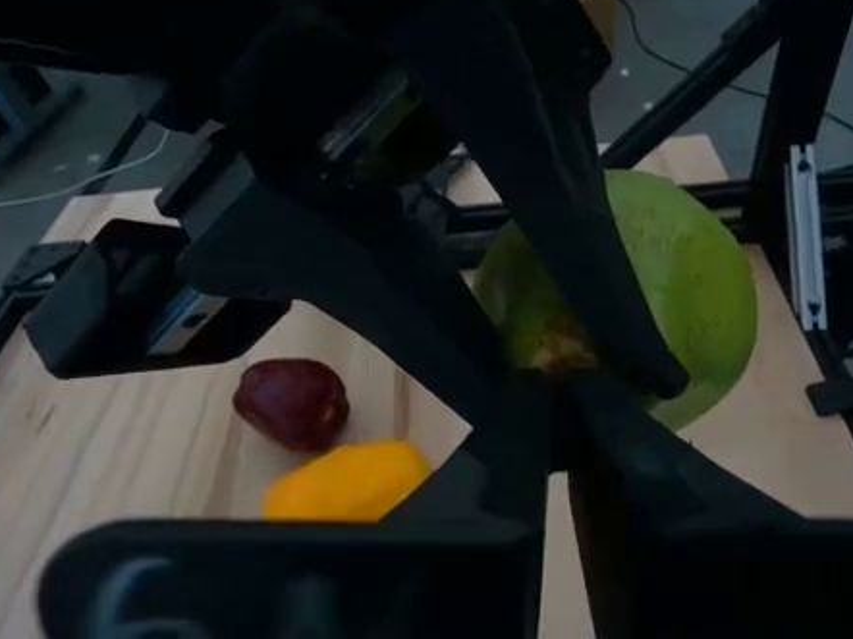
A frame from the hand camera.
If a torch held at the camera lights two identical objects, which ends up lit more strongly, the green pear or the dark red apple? the green pear
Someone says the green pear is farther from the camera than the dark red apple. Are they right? no
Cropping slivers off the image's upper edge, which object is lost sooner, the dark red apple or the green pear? the green pear
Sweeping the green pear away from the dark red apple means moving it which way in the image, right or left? right
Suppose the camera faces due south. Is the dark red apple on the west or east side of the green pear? east
